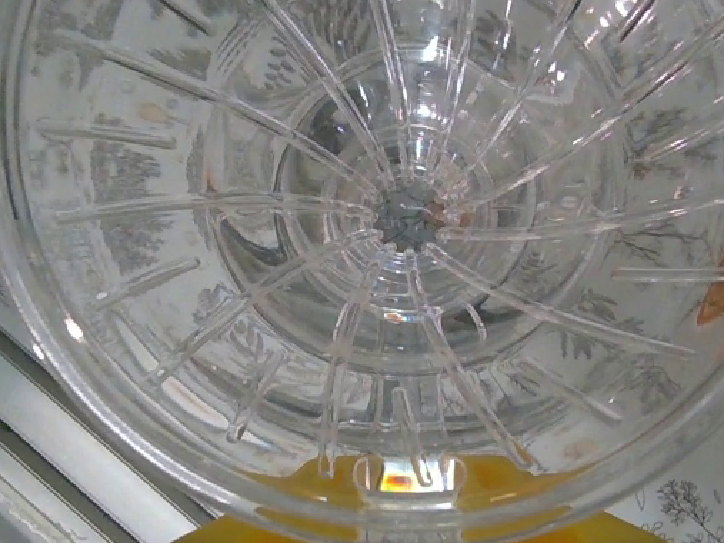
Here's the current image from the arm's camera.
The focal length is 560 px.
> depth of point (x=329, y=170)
Around 15.1 cm.
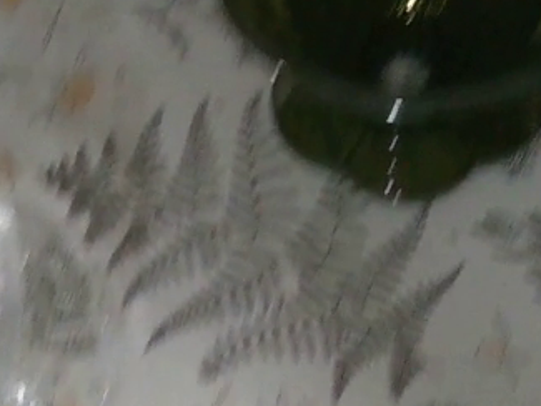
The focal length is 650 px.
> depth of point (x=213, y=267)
Around 22.8 cm.
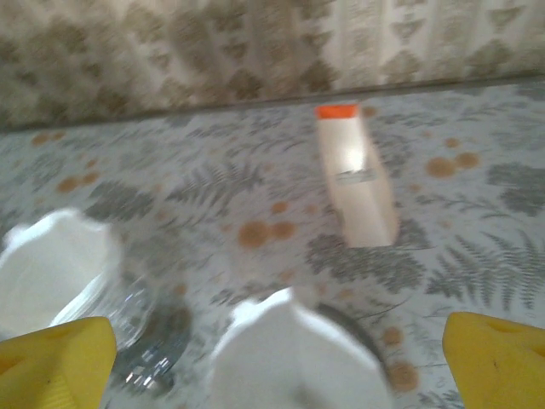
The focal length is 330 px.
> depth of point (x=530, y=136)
Around 47.9 cm.
